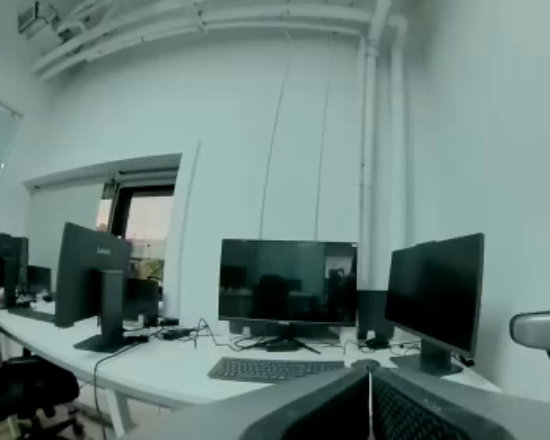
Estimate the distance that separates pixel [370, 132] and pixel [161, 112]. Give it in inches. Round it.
about 59 in
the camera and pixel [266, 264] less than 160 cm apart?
yes
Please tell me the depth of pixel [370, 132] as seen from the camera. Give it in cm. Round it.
about 128 cm
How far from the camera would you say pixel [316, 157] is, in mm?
about 1390 mm
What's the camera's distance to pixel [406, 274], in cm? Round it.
about 78 cm
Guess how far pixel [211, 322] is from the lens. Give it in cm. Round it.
about 129 cm
